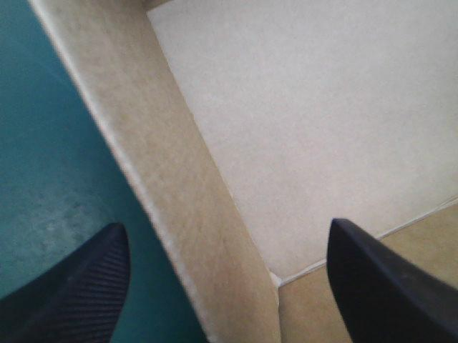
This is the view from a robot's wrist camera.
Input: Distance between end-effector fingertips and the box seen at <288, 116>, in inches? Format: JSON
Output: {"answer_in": 4.2}
